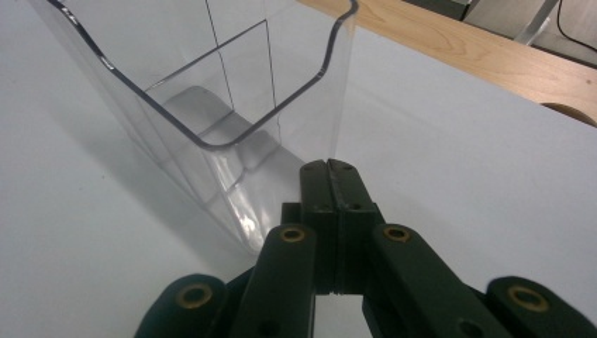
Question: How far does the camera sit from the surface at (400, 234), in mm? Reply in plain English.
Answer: It's roughly 74 mm from the lens.

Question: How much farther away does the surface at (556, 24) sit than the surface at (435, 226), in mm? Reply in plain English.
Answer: My estimate is 1131 mm.

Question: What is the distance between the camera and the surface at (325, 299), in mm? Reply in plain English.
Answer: Close to 137 mm.

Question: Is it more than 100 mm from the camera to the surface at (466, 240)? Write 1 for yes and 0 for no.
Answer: 1

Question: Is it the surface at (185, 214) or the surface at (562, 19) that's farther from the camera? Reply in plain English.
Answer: My answer is the surface at (562, 19).

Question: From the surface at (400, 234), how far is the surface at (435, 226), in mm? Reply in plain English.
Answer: Roughly 95 mm.

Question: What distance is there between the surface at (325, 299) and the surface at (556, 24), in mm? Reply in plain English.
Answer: Roughly 1718 mm in a straight line.

